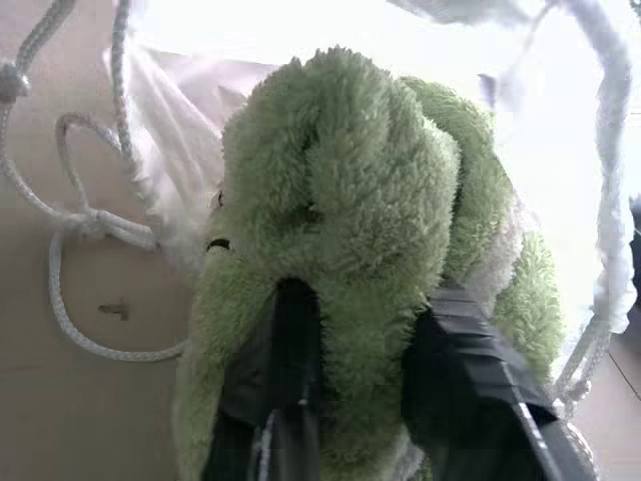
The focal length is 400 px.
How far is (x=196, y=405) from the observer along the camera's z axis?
86 millimetres

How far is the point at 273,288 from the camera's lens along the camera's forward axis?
0.250ft

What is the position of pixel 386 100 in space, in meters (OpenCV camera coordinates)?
(0.012, -0.024, 0.067)

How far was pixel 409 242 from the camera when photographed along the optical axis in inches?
2.66

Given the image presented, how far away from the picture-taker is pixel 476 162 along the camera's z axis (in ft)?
0.272

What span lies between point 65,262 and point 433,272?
11.7 centimetres

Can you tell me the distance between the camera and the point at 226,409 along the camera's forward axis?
60 mm

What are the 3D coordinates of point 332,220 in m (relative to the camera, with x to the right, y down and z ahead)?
(0.003, -0.003, 0.069)

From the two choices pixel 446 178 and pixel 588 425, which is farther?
pixel 588 425

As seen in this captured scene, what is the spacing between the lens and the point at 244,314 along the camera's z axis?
0.258 ft

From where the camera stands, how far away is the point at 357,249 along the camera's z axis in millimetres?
68

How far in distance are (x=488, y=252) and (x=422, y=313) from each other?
2.5 centimetres

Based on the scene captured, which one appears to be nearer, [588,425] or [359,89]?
[359,89]

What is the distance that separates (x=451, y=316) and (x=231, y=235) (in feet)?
0.145

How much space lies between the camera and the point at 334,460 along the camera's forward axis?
0.245 ft

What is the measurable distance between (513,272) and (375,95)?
5.1 centimetres

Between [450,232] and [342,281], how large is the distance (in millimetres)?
26

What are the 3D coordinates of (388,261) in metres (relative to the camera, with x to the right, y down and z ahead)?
(0.012, 0.004, 0.068)

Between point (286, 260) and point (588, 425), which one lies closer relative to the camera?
point (286, 260)

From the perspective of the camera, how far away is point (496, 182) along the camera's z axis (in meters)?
0.082

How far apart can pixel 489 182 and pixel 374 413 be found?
0.169ft
